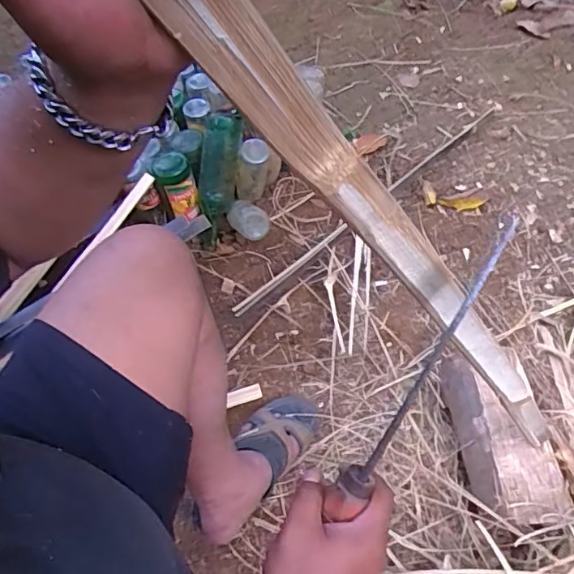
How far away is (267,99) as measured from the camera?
0.798 feet

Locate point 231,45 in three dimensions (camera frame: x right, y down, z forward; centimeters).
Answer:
(-2.3, -9.9, 21.6)

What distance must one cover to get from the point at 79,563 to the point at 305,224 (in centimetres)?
89.9

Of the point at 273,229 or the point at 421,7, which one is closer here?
the point at 273,229

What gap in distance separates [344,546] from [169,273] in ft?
1.080

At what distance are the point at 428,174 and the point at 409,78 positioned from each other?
15.28 inches

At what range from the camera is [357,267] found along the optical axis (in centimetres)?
107.1

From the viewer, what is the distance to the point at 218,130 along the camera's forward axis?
3.275 ft

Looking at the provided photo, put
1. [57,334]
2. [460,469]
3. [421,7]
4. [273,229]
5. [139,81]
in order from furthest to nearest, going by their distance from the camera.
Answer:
[421,7]
[273,229]
[460,469]
[57,334]
[139,81]

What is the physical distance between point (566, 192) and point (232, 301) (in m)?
0.815

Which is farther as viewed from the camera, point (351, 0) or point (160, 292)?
point (351, 0)

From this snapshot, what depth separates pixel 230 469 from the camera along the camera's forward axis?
0.745 m

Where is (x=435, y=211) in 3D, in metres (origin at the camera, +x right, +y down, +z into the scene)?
(0.332, -0.169, 1.179)

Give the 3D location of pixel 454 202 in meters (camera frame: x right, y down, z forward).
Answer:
(0.380, -0.192, 1.199)

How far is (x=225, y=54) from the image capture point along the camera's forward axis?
218mm

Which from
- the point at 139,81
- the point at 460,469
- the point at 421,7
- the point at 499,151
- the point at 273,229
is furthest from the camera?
the point at 421,7

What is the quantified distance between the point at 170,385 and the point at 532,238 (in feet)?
2.926

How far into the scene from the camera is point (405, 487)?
2.759 ft

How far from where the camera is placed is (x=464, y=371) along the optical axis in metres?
0.844

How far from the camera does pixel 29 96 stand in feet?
0.823

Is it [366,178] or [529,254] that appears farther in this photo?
[529,254]

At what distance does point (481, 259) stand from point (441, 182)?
23.1cm

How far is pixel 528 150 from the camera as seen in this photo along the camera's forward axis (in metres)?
1.298
